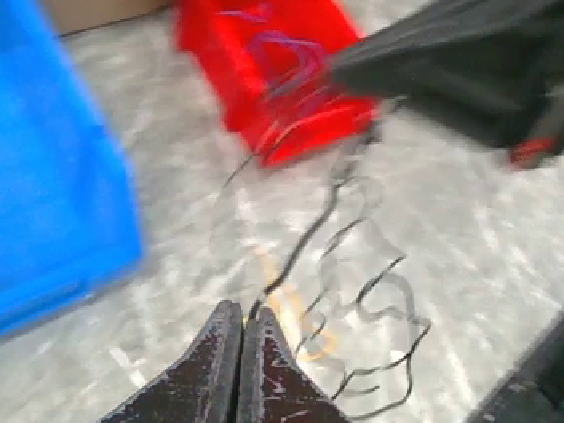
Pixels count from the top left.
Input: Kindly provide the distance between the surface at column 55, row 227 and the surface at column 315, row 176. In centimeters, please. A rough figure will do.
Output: 22 centimetres
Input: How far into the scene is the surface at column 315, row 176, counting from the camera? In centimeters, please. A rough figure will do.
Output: 60 centimetres
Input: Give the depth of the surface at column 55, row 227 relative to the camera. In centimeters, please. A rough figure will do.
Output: 51 centimetres
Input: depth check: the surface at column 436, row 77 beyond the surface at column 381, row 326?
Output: no
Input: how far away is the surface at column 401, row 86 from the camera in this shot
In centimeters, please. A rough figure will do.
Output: 30 centimetres
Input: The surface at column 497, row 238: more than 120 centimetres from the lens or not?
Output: no
